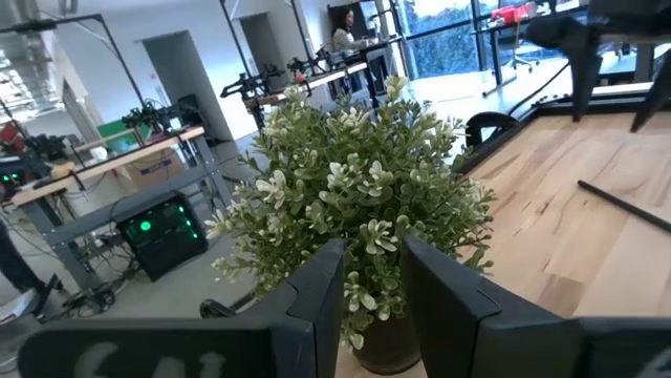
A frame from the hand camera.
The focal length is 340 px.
The approach-axis offset between the TCP and the plant is 3.0 inches.
